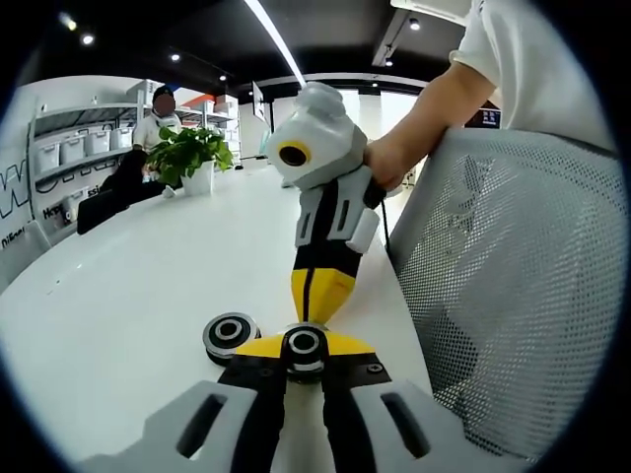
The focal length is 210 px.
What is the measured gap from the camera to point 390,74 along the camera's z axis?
11.447 feet

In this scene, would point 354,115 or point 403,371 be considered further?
point 354,115

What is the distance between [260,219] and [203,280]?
21.1cm

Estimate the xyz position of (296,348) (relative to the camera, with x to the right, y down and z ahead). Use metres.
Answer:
(-0.010, 0.065, 0.113)

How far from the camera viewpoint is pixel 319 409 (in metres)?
0.093

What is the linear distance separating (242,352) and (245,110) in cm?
588.3

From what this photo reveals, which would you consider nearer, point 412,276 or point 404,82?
point 412,276

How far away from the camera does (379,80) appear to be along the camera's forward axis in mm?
3874

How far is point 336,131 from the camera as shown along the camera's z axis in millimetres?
145

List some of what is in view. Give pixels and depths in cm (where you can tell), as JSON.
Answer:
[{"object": "person", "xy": [157, 123]}, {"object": "wheel", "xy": [303, 347], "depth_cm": 11.8}]

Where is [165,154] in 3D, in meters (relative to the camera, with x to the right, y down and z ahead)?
(-0.547, -0.318, 0.588)

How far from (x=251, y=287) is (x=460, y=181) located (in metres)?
0.260

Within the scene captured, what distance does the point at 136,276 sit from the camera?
0.221m

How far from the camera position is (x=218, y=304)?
18.4cm

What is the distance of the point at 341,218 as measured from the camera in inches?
6.32

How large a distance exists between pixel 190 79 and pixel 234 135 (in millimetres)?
1756

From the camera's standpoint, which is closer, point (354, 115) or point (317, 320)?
point (317, 320)

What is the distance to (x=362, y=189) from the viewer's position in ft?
0.513
